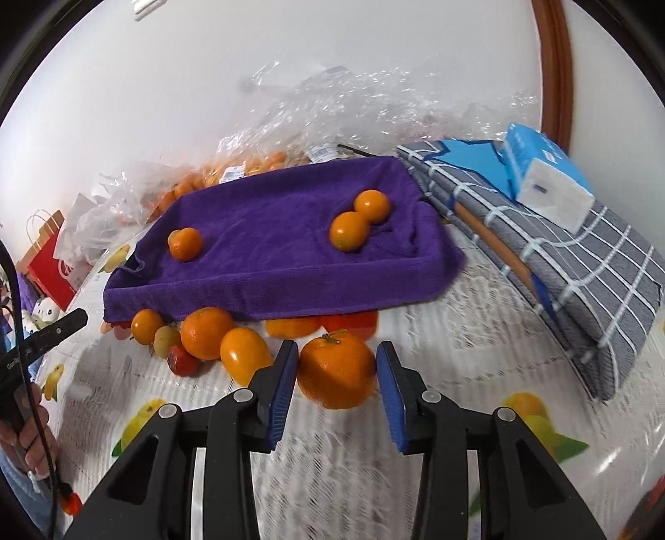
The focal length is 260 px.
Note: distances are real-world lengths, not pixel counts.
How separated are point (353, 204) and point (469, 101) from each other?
362 millimetres

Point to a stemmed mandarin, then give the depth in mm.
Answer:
(336, 369), 99 mm

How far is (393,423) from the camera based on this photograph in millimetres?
75

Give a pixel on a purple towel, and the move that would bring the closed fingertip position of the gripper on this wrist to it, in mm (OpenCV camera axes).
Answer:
(287, 232), offset (-53, -88, 129)

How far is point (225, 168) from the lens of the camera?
1.288 ft

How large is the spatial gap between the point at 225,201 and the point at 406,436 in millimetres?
356

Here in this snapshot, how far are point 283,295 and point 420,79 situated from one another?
0.45 metres

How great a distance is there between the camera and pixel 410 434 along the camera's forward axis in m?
0.06

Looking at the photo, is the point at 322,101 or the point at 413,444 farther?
the point at 322,101

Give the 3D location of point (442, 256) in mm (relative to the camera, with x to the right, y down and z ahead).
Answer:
(71, -18, 161)

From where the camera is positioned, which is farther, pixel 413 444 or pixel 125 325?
pixel 125 325

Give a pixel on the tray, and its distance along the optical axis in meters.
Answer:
(228, 292), 0.173 meters

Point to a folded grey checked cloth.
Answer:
[582, 266]

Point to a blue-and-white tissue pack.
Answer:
[548, 182]

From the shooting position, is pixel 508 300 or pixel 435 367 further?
pixel 508 300

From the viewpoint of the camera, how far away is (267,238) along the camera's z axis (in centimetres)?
25.6

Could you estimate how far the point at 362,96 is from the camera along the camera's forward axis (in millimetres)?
346

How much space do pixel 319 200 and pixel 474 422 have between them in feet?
0.92

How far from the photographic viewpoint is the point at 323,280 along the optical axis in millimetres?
163

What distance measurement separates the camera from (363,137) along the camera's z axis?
1.132 feet

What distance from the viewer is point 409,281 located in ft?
0.53

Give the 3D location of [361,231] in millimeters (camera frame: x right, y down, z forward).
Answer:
(20, -41, 206)
